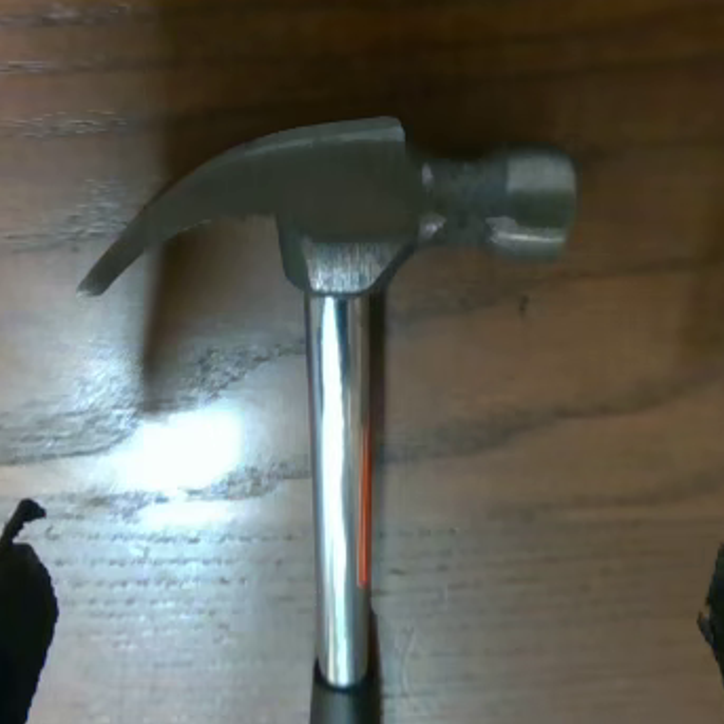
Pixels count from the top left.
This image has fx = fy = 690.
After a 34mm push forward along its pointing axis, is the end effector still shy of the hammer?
no
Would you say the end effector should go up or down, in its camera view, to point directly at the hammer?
up
